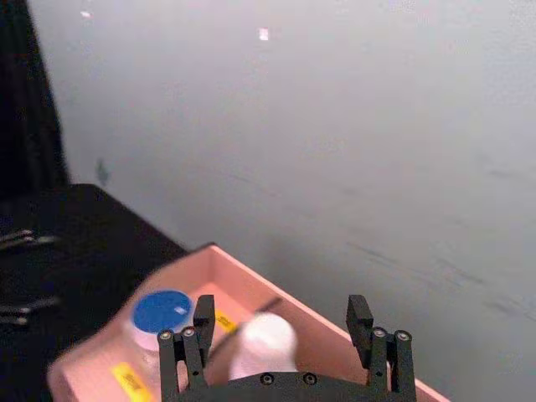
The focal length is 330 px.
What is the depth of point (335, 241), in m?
0.38
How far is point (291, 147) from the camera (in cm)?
37.9
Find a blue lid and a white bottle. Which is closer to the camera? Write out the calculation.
Blue lid: pixel (162, 310), depth ≈ 28.6 cm
White bottle: pixel (269, 341), depth ≈ 20.3 cm
Comparison: 20.3 < 28.6
Answer: white bottle
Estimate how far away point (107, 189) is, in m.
0.78
